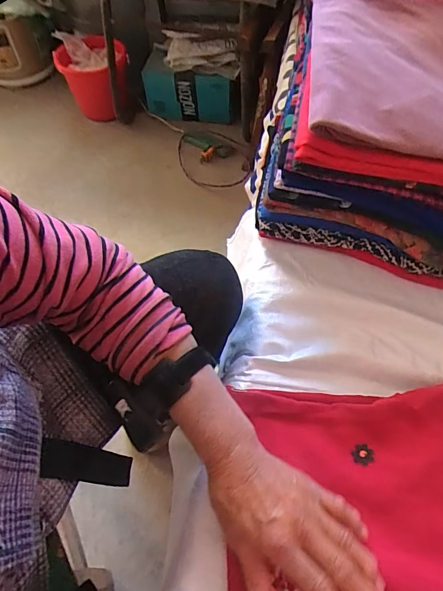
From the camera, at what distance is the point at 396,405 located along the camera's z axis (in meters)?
0.422

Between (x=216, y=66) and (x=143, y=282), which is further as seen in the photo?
(x=216, y=66)

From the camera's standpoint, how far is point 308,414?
41.7cm

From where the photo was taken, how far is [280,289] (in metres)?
0.507

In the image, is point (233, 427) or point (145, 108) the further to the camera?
point (145, 108)

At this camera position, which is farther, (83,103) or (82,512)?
(83,103)

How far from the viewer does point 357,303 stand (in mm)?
496

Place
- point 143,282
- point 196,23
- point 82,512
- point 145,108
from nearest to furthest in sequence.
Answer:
point 143,282 → point 82,512 → point 196,23 → point 145,108

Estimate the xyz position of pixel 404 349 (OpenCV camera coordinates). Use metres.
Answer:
(0.220, 0.065, 0.467)

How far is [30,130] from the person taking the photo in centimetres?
128.1

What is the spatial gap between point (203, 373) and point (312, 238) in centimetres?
26.5

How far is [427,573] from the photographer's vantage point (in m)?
0.353

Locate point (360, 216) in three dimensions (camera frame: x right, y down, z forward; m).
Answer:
(0.172, -0.098, 0.481)

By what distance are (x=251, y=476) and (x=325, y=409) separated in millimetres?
128

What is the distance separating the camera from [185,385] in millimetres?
349

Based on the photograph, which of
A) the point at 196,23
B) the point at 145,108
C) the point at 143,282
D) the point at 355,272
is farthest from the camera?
the point at 145,108

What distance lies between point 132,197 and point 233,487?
41.35 inches

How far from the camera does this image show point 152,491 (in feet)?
2.418

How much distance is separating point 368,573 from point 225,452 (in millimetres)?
150

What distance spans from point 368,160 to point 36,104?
1.339 m

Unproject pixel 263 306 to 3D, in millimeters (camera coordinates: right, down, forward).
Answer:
(54, 14, 499)

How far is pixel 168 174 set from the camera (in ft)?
4.035

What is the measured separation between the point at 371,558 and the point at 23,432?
29.3 cm
